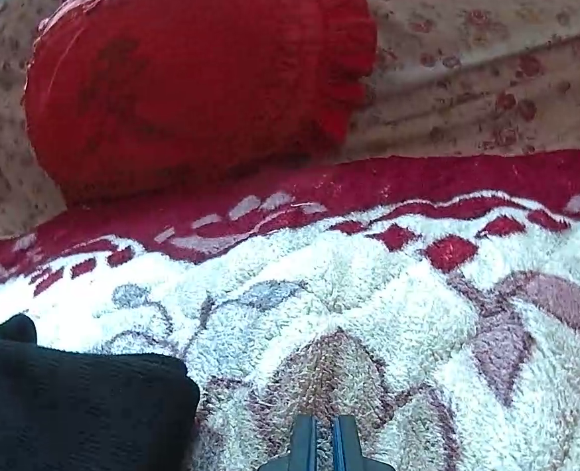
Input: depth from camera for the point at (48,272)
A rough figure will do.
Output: 11 inches.
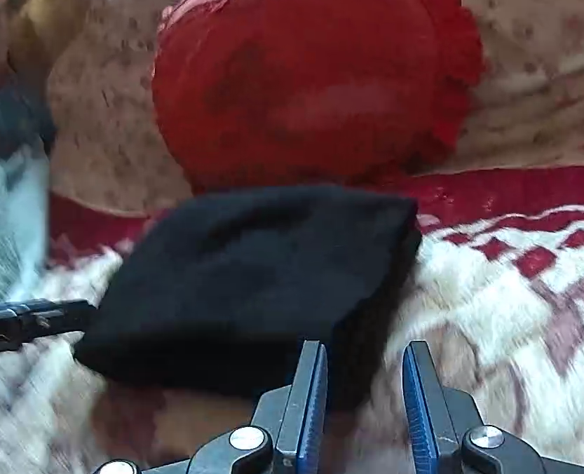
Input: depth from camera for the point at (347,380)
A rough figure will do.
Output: 7 inches.
